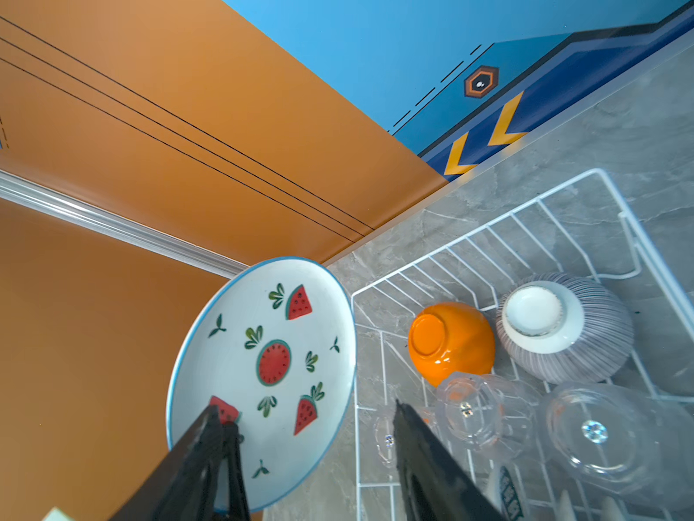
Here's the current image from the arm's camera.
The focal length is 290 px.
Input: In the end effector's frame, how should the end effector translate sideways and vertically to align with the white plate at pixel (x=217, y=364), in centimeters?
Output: The alignment correction needed for the white plate at pixel (x=217, y=364) in the gripper's frame is 6.8 centimeters to the left and 8.8 centimeters down.
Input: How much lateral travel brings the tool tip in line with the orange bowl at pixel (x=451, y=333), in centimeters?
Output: Approximately 18.3 centimeters to the right.
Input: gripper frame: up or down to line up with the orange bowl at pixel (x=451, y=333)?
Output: In the gripper's frame, pointing straight at the orange bowl at pixel (x=451, y=333) requires the gripper to move down.
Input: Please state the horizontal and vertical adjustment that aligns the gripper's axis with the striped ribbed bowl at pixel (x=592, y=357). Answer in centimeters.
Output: Move the gripper 26.1 centimeters to the right and 11.0 centimeters down.
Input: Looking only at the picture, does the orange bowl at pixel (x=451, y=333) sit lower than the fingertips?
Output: No.
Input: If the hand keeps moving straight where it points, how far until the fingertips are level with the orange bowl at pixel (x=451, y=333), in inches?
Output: 8.6 inches from the fingertips.
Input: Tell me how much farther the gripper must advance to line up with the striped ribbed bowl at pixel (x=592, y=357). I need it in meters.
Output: It's 0.131 meters.
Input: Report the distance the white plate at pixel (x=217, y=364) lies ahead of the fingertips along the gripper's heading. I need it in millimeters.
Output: About 106 millimeters along the axis.
